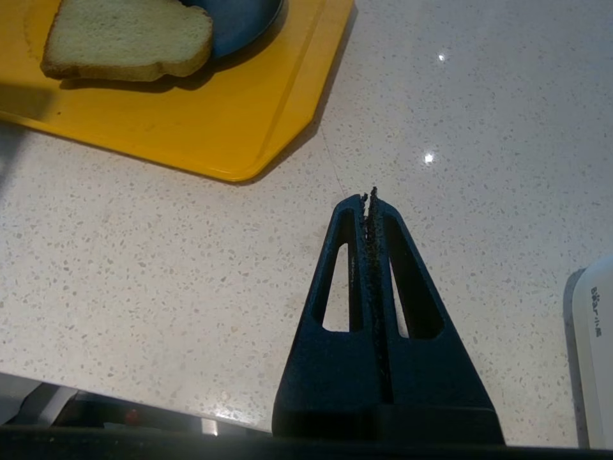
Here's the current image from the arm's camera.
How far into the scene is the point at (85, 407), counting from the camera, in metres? 0.286m
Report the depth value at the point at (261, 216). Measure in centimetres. 32.1cm
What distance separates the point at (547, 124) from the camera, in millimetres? 362mm
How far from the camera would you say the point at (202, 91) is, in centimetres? 37.5cm
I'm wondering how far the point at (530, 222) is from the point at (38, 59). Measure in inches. 17.8in
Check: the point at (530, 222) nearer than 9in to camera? no
